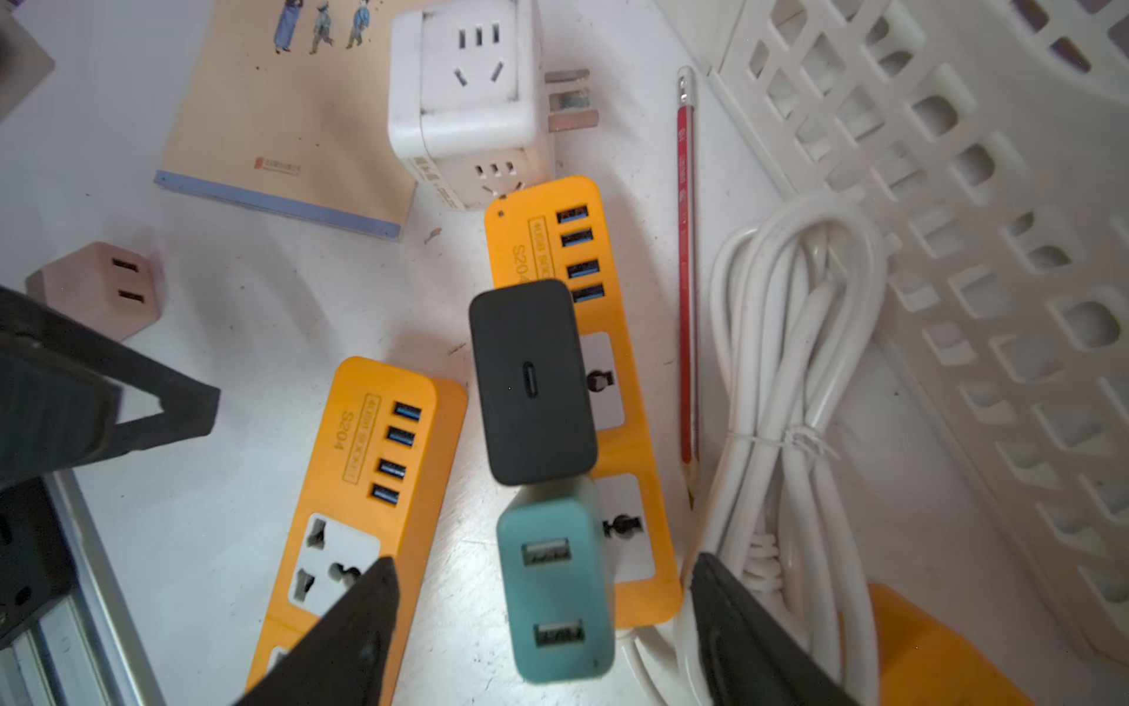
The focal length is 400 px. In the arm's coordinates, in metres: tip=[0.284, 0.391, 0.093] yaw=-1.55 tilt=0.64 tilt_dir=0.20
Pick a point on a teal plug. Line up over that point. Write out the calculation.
Teal plug: pixel (558, 580)
Spot straight below the gripper: (552, 571)
Error right in the image ≈ 0.001 m
Error up in the image ≈ -0.002 m
Image right, in the arm's axes = (cos(yaw), sin(yaw)) = (cos(-1.55), sin(-1.55)) = (0.021, -1.000)
Image up, in the arm's axes = (-sin(yaw), cos(yaw)) = (1.000, 0.021)
Move = error right × image right + error up × image up = 0.001 × (0.021, -1.000) + (-0.002) × (1.000, 0.021) = (-0.002, -0.001) m
New position = tip + move = (0.284, 0.391) + (-0.002, -0.001) = (0.282, 0.390) m
Length of the move = √((-0.002)² + (-0.001)²) = 0.002 m
Lined up to begin with (within 0.02 m)? 0.002 < 0.02, so yes
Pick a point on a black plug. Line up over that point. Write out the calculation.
Black plug: pixel (533, 378)
Spot straight below the gripper: (552, 571)
Error right in the image ≈ -0.005 m
Error up in the image ≈ 0.045 m
Image right, in the arm's axes = (cos(yaw), sin(yaw)) = (cos(-1.55), sin(-1.55)) = (0.021, -1.000)
Image up, in the arm's axes = (-sin(yaw), cos(yaw)) = (1.000, 0.021)
Move = error right × image right + error up × image up = -0.005 × (0.021, -1.000) + 0.045 × (1.000, 0.021) = (0.045, 0.006) m
New position = tip + move = (0.284, 0.391) + (0.045, 0.006) = (0.329, 0.397) m
Length of the move = √(0.045² + 0.006²) = 0.045 m
Lined up to begin with (within 0.02 m)? 0.045 ≥ 0.02, so no
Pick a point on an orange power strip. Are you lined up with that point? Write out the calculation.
Orange power strip: pixel (537, 244)
Spot straight below the gripper: (552, 571)
Error right in the image ≈ -0.013 m
Error up in the image ≈ 0.100 m
Image right, in the arm's axes = (cos(yaw), sin(yaw)) = (cos(-1.55), sin(-1.55)) = (0.021, -1.000)
Image up, in the arm's axes = (-sin(yaw), cos(yaw)) = (1.000, 0.021)
Move = error right × image right + error up × image up = -0.013 × (0.021, -1.000) + 0.100 × (1.000, 0.021) = (0.100, 0.015) m
New position = tip + move = (0.284, 0.391) + (0.100, 0.015) = (0.384, 0.406) m
Length of the move = √(0.100² + 0.015²) = 0.101 m
Lined up (within 0.02 m)? 0.101 ≥ 0.02, so no
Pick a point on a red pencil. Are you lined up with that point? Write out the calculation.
Red pencil: pixel (684, 262)
Spot straight below the gripper: (552, 571)
Error right in the image ≈ 0.050 m
Error up in the image ≈ 0.102 m
Image right, in the arm's axes = (cos(yaw), sin(yaw)) = (cos(-1.55), sin(-1.55)) = (0.021, -1.000)
Image up, in the arm's axes = (-sin(yaw), cos(yaw)) = (1.000, 0.021)
Move = error right × image right + error up × image up = 0.050 × (0.021, -1.000) + 0.102 × (1.000, 0.021) = (0.103, -0.048) m
New position = tip + move = (0.284, 0.391) + (0.103, -0.048) = (0.387, 0.343) m
Length of the move = √(0.103² + (-0.048)²) = 0.114 m
Lined up (within 0.02 m)? 0.114 ≥ 0.02, so no
